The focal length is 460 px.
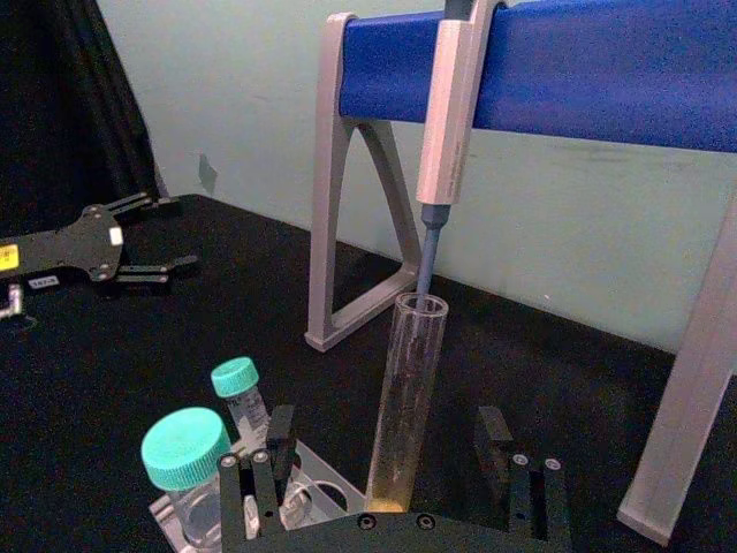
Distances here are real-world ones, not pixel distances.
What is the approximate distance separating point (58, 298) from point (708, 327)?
2.137 ft

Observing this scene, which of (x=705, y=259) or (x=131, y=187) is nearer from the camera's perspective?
(x=705, y=259)

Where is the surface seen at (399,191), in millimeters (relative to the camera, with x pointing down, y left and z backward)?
(-82, -32, -437)

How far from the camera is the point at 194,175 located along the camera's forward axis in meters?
0.861

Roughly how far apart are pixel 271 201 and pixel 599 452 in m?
0.566

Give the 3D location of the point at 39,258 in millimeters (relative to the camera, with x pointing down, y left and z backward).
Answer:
(-14, 245, -338)

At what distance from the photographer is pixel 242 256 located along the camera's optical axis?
0.618m

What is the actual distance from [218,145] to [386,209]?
36.5 centimetres

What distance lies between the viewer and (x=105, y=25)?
0.825 meters

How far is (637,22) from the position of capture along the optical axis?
0.210 meters

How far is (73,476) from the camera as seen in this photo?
329mm

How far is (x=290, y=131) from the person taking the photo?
609 millimetres

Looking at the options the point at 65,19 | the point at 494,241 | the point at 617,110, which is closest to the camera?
the point at 617,110

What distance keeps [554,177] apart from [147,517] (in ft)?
1.311

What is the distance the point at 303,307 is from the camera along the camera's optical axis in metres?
0.495

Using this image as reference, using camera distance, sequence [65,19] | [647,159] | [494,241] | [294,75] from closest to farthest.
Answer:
1. [647,159]
2. [494,241]
3. [294,75]
4. [65,19]

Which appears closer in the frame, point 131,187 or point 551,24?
point 551,24

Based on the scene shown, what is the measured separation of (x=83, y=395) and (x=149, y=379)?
0.057 m

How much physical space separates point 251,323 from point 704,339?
15.24 inches

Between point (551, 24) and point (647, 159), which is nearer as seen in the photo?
point (551, 24)

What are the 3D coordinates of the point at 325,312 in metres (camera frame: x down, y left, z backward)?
(0.033, 0.037, -0.412)

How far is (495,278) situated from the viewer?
0.472 metres

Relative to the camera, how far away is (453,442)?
0.324 meters
